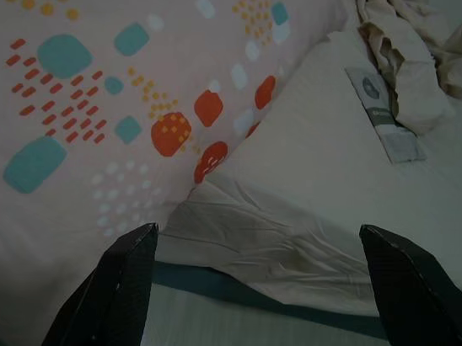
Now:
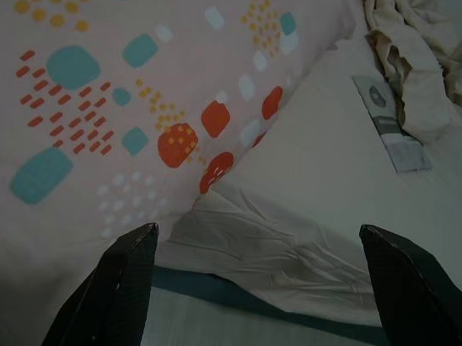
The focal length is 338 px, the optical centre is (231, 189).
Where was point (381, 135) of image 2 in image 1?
[375, 126]
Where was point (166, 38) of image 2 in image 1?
[157, 27]
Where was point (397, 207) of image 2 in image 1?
[392, 197]
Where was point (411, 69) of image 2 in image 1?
[404, 60]
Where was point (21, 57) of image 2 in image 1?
[11, 46]
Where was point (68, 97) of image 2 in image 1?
[60, 86]
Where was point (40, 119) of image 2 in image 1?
[32, 107]
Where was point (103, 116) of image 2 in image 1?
[95, 105]
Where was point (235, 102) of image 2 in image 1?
[228, 91]
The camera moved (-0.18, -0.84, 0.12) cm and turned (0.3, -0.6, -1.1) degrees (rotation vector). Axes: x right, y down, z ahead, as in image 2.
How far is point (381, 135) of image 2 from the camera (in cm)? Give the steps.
In image 1: (375, 126)
Lens distortion: small
Without the rotation = (375, 126) rotated by (-0.3, 0.6, 1.1) degrees = (380, 130)
Parallax in y = 130 - 135 = -5 px, too small to triangulate
Depth by eye ≈ 64.1 cm
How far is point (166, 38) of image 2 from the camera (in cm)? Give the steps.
In image 1: (157, 27)
Lens distortion: small
Without the rotation = (157, 27) rotated by (-0.3, 0.6, 1.1) degrees = (164, 28)
Parallax in y = 28 - 38 = -10 px
Pixels from centre = 28 - 189 = -161 px
Depth = (focal length · move down - pixels from centre · move ahead) / parallax = (338 · (-0.84) - (-161) · 0.12) / (-10) = (-283.92 - (-19.32)) / (-10) = -264.6 / (-10) = 26.5 cm
